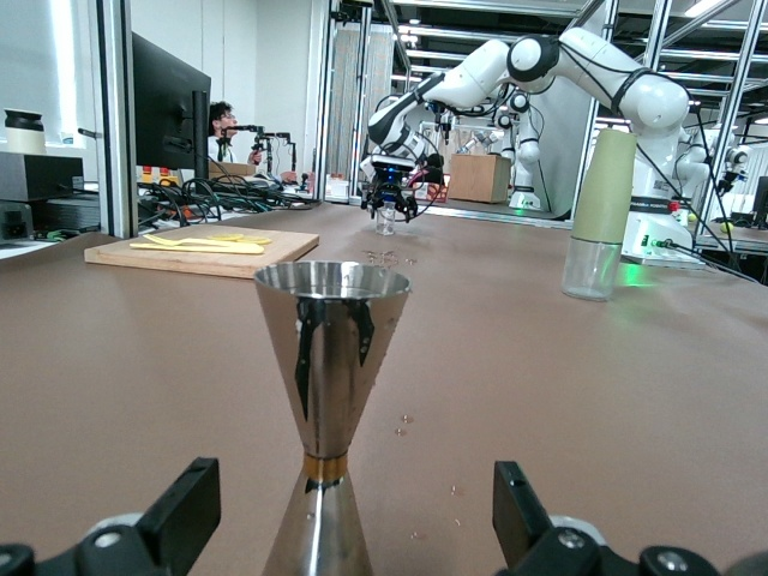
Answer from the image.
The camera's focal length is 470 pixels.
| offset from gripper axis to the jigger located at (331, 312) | 0.004 metres to the left, 0.061 metres up |
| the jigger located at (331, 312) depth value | 0.120 metres |
